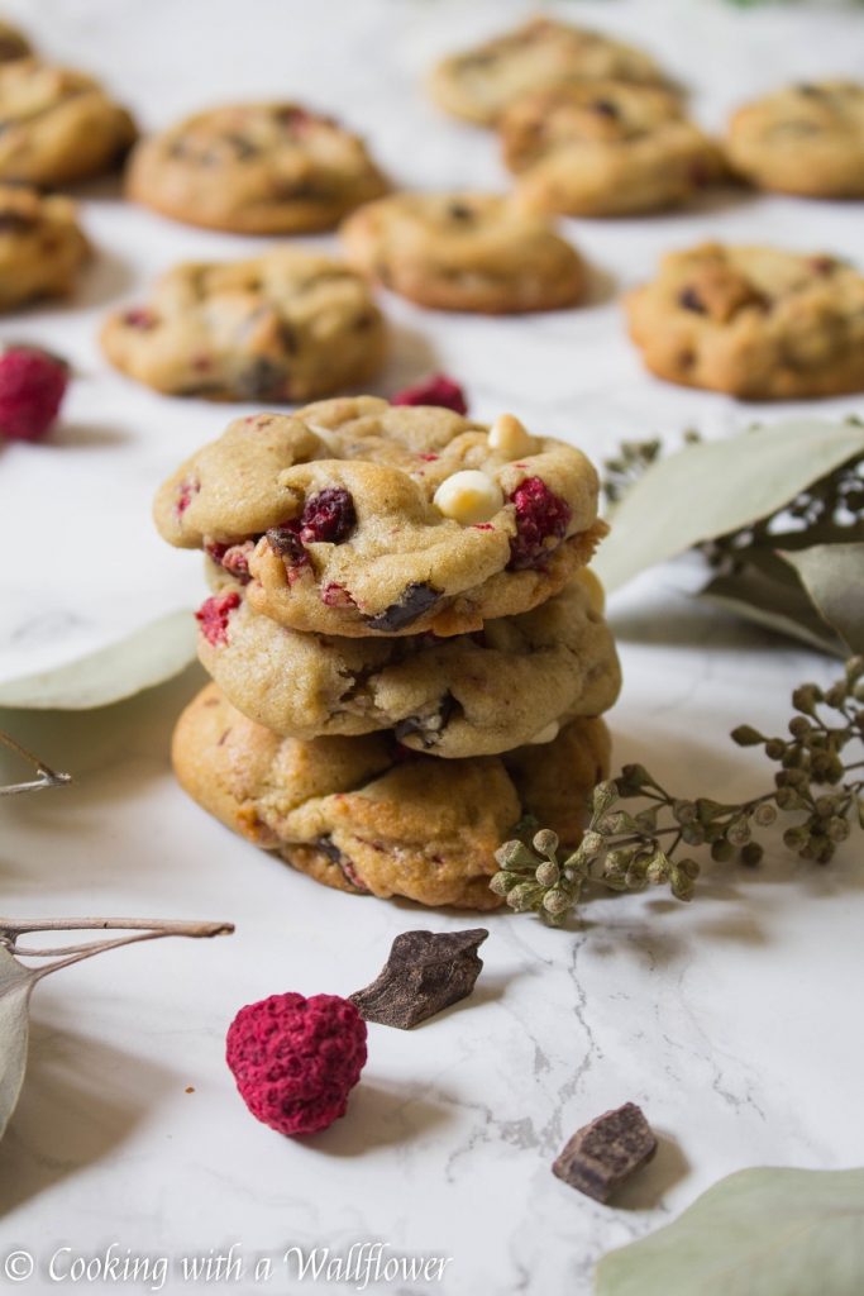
Q: How far does the chocolate chunk at (423, 977) extend at its longest? In cm, please.
A: 2.2 cm.
Q: open gripper how much for the chocolate chunk at (423, 977)? In cm, please.
A: 1.2 cm.
Q: Distance of the bottom cookie in stack at (383, 801) relative to the dried raspberry at (297, 1059)? In cm, please.
A: 5.1 cm.
Q: wondering how long the cookie at (387, 518) is
In cm, please.
A: 6.5 cm.
Q: Can you estimate how wide the dried raspberry at (297, 1059) actually is? In cm, please.
A: 1.9 cm.
